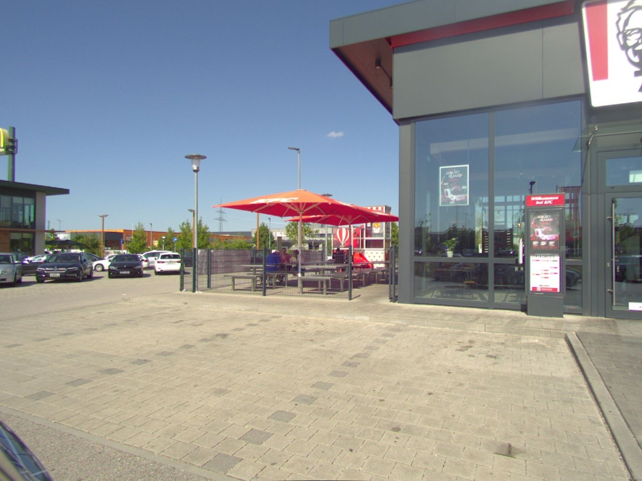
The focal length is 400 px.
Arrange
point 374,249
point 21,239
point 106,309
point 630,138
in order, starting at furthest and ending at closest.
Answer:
1. point 21,239
2. point 374,249
3. point 106,309
4. point 630,138

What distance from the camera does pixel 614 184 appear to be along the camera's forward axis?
722 centimetres

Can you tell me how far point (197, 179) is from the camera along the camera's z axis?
1227 cm

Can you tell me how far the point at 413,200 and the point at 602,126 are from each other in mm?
3621

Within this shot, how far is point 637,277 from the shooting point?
20895 millimetres

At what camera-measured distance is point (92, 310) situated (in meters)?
9.22

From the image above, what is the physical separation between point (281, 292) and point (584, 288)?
748cm

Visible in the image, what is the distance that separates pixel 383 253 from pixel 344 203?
10.6 m

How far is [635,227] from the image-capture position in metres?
27.8

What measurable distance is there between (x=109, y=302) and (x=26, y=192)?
49.3m

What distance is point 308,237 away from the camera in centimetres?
3959

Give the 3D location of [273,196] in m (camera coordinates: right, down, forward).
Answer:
(-1.44, -1.34, 12.35)

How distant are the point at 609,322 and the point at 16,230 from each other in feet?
191

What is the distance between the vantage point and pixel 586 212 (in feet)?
24.3

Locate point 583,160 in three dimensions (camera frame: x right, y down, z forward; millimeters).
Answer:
(4905, -1463, 7442)

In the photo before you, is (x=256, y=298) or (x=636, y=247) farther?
(x=636, y=247)

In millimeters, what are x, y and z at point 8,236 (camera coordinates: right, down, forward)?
(-36602, -435, 47196)

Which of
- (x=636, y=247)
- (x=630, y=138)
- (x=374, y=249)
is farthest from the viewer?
(x=636, y=247)

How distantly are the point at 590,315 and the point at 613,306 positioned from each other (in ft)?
1.30

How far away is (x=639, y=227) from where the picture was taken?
91.1 feet

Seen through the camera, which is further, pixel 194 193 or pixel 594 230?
pixel 194 193

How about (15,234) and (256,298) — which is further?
(15,234)

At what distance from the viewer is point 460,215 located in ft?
27.7
